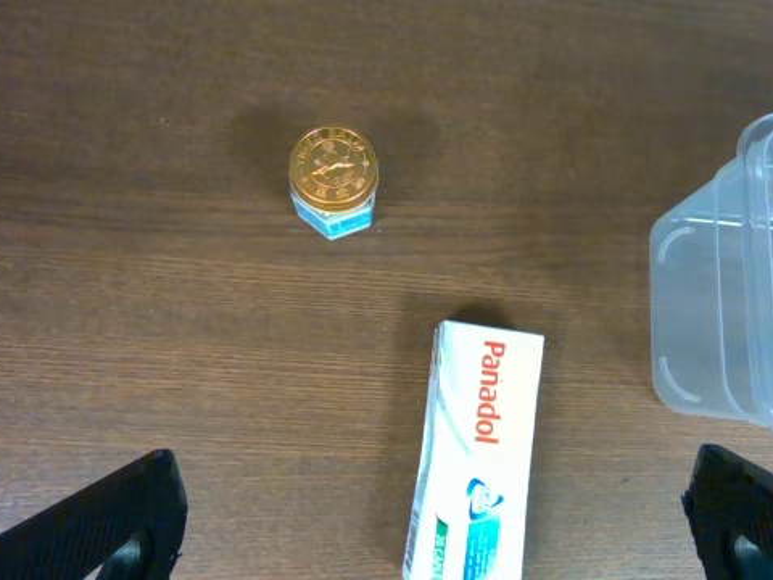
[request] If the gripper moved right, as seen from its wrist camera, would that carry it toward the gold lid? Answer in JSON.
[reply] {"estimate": "no"}
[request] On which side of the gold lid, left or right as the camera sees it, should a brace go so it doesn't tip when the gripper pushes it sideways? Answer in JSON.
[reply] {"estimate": "left"}
